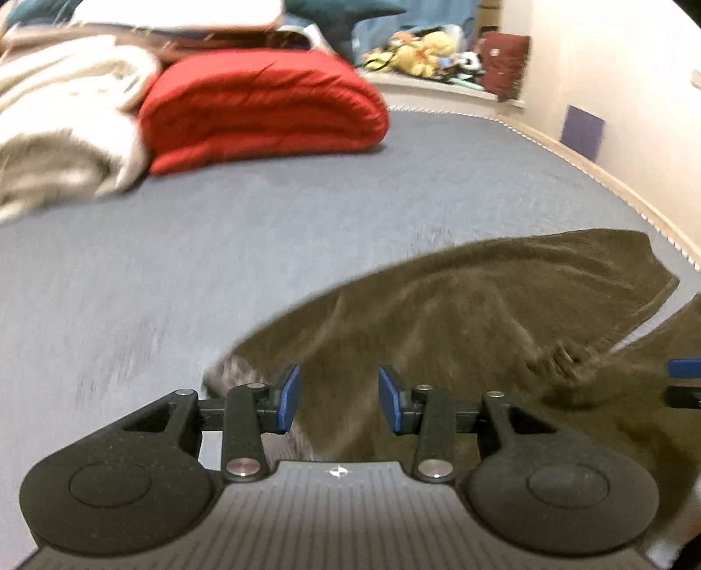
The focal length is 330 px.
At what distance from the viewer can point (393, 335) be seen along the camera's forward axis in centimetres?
33.0

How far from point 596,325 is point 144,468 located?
488mm

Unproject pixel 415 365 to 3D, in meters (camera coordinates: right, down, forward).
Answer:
(0.068, 0.065, 0.306)

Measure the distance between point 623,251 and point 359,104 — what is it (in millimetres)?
666

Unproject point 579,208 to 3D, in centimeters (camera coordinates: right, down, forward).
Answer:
(61.5, -23.6, 66.8)

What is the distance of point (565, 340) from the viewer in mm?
330

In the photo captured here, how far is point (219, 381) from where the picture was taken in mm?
264

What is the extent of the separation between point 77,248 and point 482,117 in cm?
162.0

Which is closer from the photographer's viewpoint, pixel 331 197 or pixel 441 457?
pixel 441 457

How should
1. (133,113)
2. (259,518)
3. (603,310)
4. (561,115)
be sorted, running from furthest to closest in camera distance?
(561,115) → (133,113) → (603,310) → (259,518)

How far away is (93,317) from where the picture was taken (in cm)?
33.9

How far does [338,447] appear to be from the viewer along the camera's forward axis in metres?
0.237

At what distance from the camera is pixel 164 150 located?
60.4cm

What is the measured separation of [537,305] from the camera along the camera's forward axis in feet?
1.215

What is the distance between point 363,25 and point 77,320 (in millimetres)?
1885

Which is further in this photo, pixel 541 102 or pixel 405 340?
pixel 541 102

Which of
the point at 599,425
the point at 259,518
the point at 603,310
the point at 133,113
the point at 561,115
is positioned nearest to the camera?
the point at 259,518

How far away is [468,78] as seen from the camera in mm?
1259

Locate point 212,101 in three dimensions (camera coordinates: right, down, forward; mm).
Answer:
(-270, -402, 542)

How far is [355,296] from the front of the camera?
1.186 feet

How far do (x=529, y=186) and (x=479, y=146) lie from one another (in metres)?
0.287

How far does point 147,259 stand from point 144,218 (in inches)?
5.70

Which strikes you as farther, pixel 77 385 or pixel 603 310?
pixel 603 310
